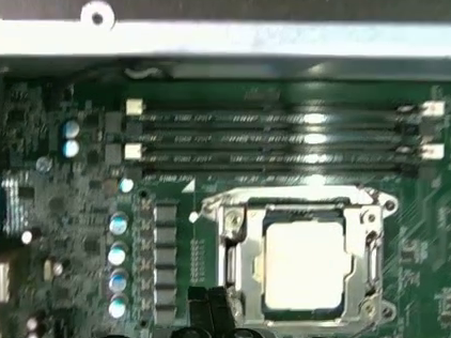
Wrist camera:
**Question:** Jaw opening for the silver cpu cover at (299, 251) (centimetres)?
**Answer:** roughly 8.2 cm

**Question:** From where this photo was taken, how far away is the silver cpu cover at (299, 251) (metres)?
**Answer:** roughly 0.207 m

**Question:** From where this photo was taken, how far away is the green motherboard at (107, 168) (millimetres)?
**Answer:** roughly 211 mm

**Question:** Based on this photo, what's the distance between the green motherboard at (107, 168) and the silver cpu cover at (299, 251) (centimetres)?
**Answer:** roughly 10.3 cm

